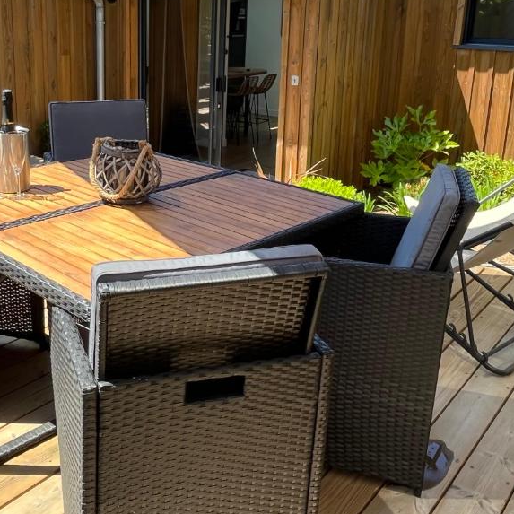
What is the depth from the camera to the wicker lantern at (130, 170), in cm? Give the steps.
Edge pixels: (88, 170), (162, 170)
Physical size across the line of sight ≈ 25.1 cm
Apparent size = 162 − 88 = 74 px
Focal length ≈ 650 px
Depth = focal length × physical size / apparent size = 650 × 25.1 / 74 = 220.5 cm
